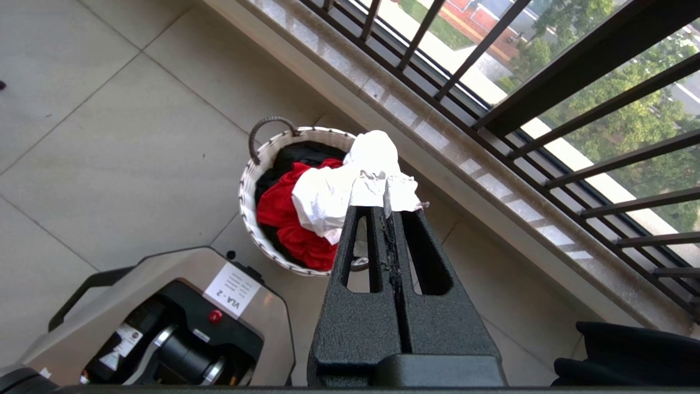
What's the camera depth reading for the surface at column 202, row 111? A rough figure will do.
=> Approx. 964 millimetres
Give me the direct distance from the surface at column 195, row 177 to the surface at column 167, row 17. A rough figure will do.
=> Approx. 471 millimetres
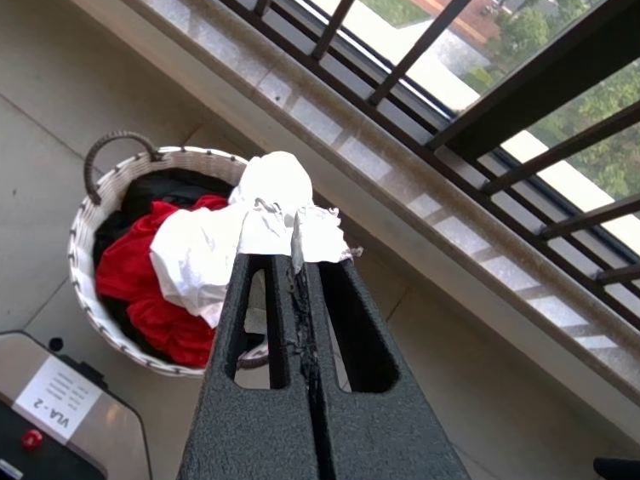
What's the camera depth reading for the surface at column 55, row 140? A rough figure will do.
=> Approx. 924 millimetres
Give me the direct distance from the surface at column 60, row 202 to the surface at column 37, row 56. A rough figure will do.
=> Approx. 279 millimetres
